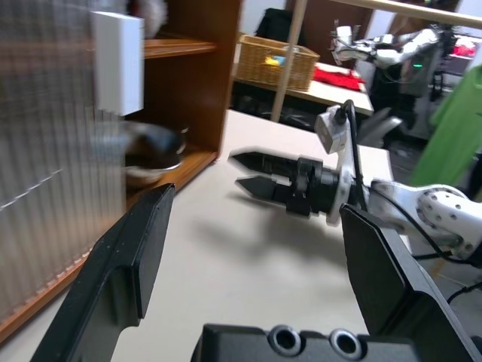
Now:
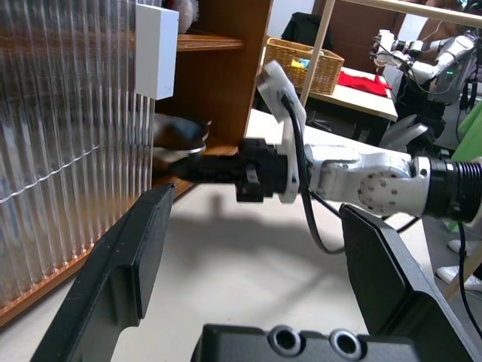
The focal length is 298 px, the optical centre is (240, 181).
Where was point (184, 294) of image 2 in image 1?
[165, 319]
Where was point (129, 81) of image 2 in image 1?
[90, 97]
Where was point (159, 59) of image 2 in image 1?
[122, 71]
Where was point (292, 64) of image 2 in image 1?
[267, 62]
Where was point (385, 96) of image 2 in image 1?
[359, 90]
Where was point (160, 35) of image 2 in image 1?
[122, 46]
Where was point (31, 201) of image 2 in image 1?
out of view
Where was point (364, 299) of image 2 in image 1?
on the gripper
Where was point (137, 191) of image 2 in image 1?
[108, 212]
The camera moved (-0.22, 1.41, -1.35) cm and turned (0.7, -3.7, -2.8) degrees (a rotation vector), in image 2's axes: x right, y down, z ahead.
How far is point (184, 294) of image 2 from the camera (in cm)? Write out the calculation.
Match in image 1: (165, 319)
Lens distortion: small
With the camera's turn undone = (165, 319) rotated by (-0.7, 3.7, 2.8) degrees = (178, 318)
Parallax in y = 318 − 294 = 24 px
Pixels from centre = 318 − 181 = 137 px
Depth = (focal length × move down − pixels from centre × move ahead) / parallax = (298 × 1.41 − 137 × (-1.35)) / 24 = (420.18 − (-184.95)) / 24 = 605.13 / 24 = 25.2 cm
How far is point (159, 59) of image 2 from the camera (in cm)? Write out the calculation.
Match in image 1: (122, 71)
Lens distortion: small
With the camera's turn undone = (122, 71) rotated by (-0.7, 3.7, 2.8) degrees = (149, 73)
Parallax in y = 73 − 59 = 14 px
Pixels from centre = 73 − 181 = -108 px
Depth = (focal length × move down − pixels from centre × move ahead) / parallax = (298 × 1.41 − (-108) × (-1.35)) / 14 = (420.18 − 145.8) / 14 = 274.38 / 14 = 19.6 cm
